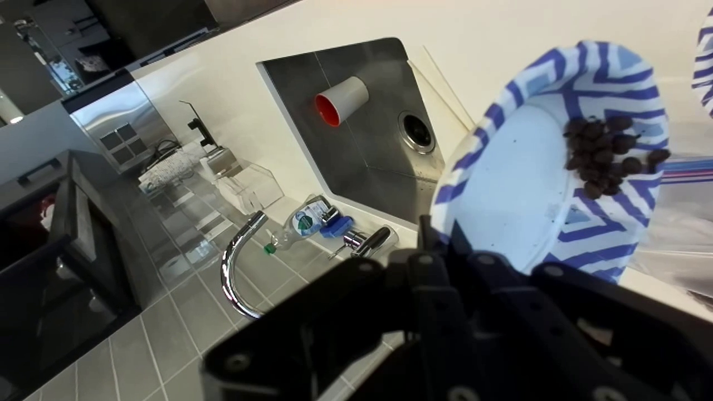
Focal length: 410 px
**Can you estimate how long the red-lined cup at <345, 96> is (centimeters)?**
Approximately 13.1 centimetres.

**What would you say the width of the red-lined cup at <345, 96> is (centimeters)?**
Approximately 7.7 centimetres.

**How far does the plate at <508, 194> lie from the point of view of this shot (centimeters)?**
Approximately 18.6 centimetres.

